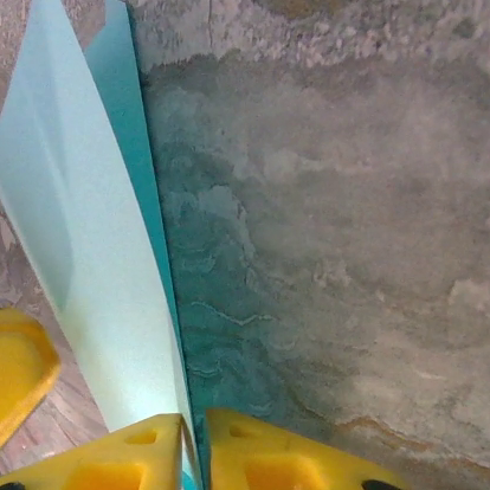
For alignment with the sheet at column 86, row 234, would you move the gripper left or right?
Left, as far as I can tell.
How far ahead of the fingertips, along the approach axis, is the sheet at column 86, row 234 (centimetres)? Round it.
The sheet at column 86, row 234: 7 centimetres.
